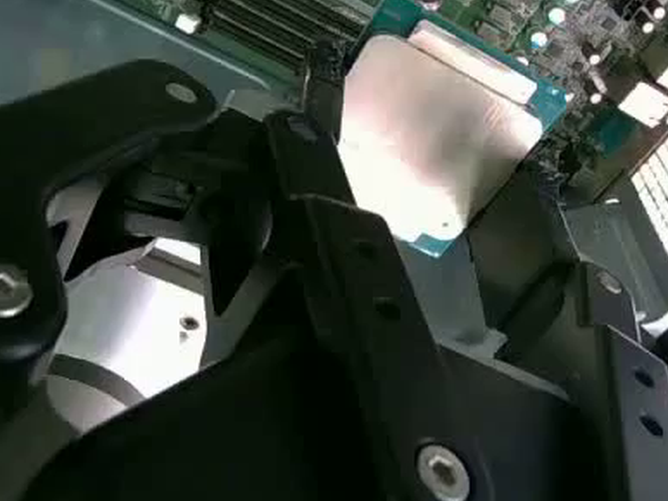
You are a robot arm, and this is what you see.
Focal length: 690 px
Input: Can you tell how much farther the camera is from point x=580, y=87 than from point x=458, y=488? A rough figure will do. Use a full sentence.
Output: Subtracting the depth of point x=458, y=488 from that of point x=580, y=87 gives 28 cm.
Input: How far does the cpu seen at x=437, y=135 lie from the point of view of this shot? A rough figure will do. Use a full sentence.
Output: The depth of the cpu seen at x=437, y=135 is 15 cm.
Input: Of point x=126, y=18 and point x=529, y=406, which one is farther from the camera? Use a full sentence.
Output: Seen from the camera, of point x=529, y=406 and point x=126, y=18 the further one is point x=126, y=18.
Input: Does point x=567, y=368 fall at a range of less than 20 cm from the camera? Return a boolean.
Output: true
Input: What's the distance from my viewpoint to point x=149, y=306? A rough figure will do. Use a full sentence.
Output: The distance from the camera to point x=149, y=306 is 42 cm.
